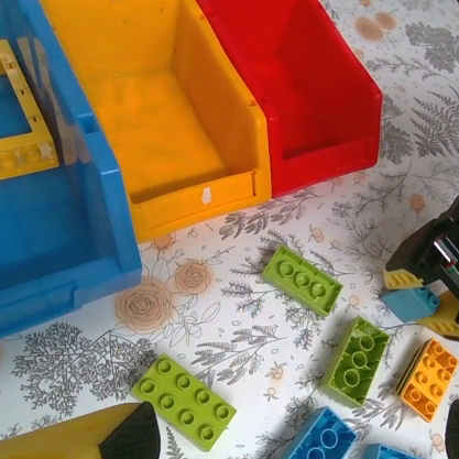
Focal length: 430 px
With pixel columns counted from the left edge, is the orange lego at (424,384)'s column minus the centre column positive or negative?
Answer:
positive
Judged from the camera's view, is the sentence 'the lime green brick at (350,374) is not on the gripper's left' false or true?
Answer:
true
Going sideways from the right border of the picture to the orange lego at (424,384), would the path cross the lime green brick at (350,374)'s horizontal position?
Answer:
no
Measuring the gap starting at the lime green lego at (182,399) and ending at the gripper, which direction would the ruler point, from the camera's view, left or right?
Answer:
right
